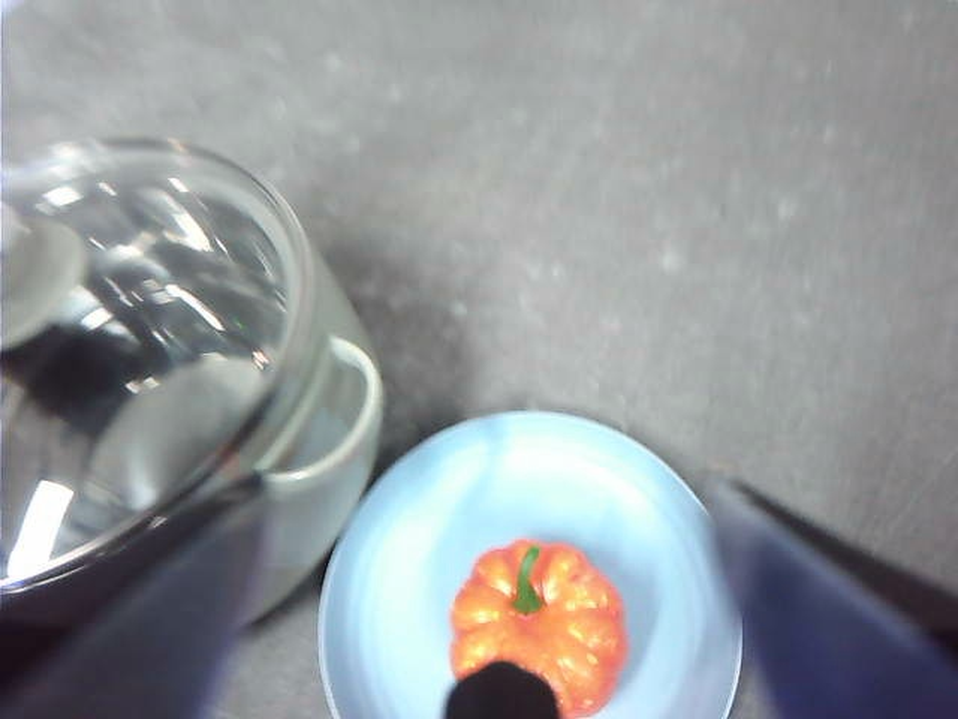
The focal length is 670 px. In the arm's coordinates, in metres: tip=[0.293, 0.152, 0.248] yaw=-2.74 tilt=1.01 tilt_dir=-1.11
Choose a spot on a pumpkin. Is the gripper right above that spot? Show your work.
Pumpkin: pixel (538, 620)
Going straight down, the gripper lands at: (525, 680)
Gap right in the picture ~ 0.005 m
Gap up in the picture ~ 0.023 m
Picture right, in the arm's axes = (cos(yaw), sin(yaw)) = (cos(-2.74), sin(-2.74)) = (-0.920, -0.391)
Picture up, in the arm's axes = (-sin(yaw), cos(yaw)) = (0.391, -0.920)
Move = gap right * picture right + gap up * picture up = 0.005 * (-0.920, -0.391) + 0.023 * (0.391, -0.920) = (0.004, -0.023) m
New position = tip + move = (0.293, 0.152) + (0.004, -0.023) = (0.297, 0.129) m
Distance to move = sqrt(0.004**2 + (-0.023)**2) = 0.023 m
Lined up (within 0.02 m)? 0.023 >= 0.02, so no
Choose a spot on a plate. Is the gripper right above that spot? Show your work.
Plate: pixel (436, 525)
Going straight down, the gripper lands at: (525, 680)
Gap right in the picture ~ -0.048 m
Gap up in the picture ~ 0.088 m
Picture right, in the arm's axes = (cos(yaw), sin(yaw)) = (cos(-2.74), sin(-2.74)) = (-0.920, -0.391)
Picture up, in the arm's axes = (-sin(yaw), cos(yaw)) = (0.391, -0.920)
Move = gap right * picture right + gap up * picture up = -0.048 * (-0.920, -0.391) + 0.088 * (0.391, -0.920) = (0.079, -0.062) m
New position = tip + move = (0.293, 0.152) + (0.079, -0.062) = (0.372, 0.090) m
Distance to move = sqrt(0.079**2 + (-0.062)**2) = 0.100 m
Lined up (within 0.02 m)? 0.100 >= 0.02, so no
